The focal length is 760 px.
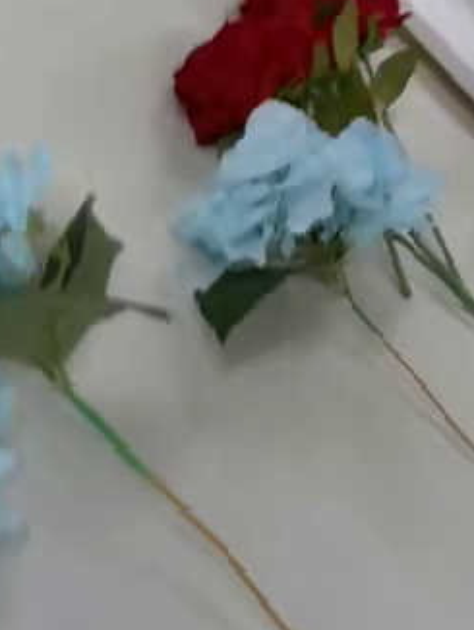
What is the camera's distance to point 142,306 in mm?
429

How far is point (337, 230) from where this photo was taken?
0.442 metres

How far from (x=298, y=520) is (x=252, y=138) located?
0.707ft

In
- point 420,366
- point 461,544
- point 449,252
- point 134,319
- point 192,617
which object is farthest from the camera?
point 449,252

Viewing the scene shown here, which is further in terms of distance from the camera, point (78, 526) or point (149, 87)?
point (149, 87)

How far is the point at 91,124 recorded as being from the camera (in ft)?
1.548

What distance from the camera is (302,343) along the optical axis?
1.593 ft

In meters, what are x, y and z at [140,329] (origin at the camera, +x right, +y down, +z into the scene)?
(-0.052, 0.007, 0.420)

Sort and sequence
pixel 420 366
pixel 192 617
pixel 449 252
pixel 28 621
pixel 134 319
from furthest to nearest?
pixel 449 252
pixel 420 366
pixel 134 319
pixel 192 617
pixel 28 621

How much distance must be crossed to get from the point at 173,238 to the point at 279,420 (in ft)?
0.411

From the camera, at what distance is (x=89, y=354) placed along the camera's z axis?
0.397 meters

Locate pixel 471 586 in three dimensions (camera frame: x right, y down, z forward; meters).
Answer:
(0.138, 0.159, 0.470)

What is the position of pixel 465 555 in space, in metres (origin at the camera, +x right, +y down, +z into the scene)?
(0.138, 0.144, 0.479)

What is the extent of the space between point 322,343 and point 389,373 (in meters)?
0.057

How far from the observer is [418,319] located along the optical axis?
566mm

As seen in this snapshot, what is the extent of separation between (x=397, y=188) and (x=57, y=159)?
200mm

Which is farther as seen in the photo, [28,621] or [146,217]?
[146,217]

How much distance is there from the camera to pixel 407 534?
461 millimetres

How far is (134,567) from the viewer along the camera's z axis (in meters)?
0.360

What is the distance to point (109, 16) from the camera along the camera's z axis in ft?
1.743

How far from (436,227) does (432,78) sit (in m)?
0.238

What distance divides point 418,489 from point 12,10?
1.318 feet

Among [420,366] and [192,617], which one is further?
[420,366]
